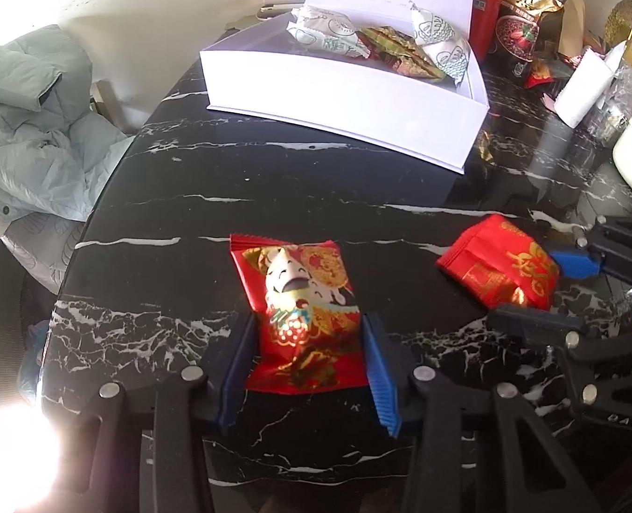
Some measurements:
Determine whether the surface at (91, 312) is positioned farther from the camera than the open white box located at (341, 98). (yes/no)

No

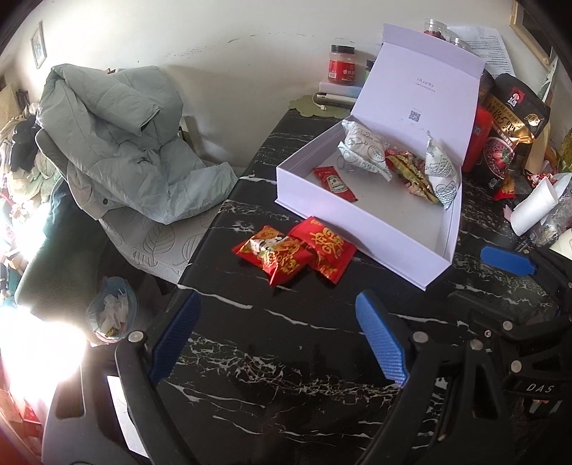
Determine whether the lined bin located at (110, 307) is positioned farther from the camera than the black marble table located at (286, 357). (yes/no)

Yes

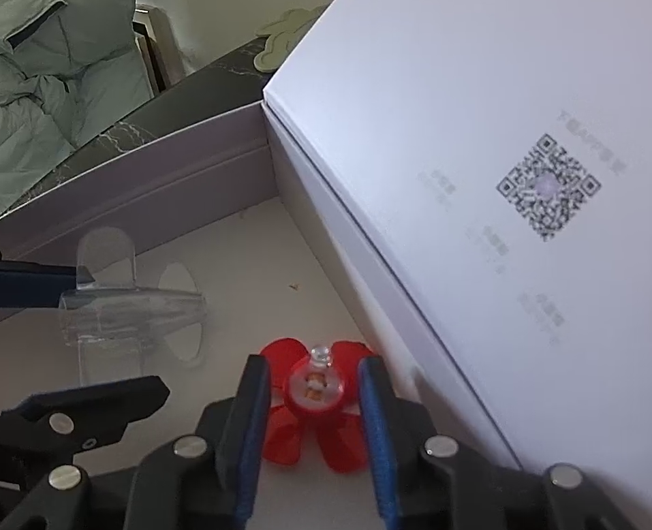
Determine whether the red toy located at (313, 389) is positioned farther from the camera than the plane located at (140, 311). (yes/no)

No

